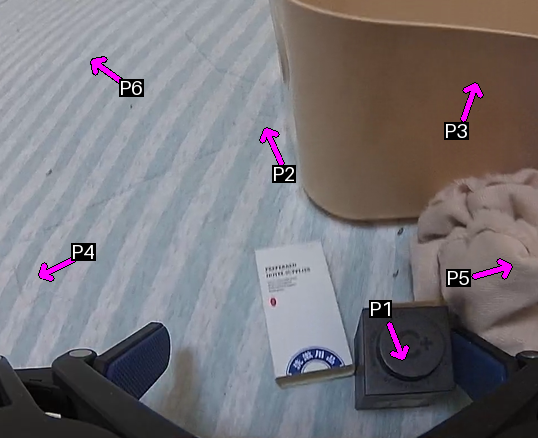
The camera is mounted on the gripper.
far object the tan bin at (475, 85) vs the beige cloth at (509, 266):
tan bin
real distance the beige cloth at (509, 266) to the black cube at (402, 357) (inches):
1.8
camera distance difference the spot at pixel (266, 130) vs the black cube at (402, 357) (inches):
5.6
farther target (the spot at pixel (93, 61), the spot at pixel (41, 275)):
spot at pixel (93, 61)
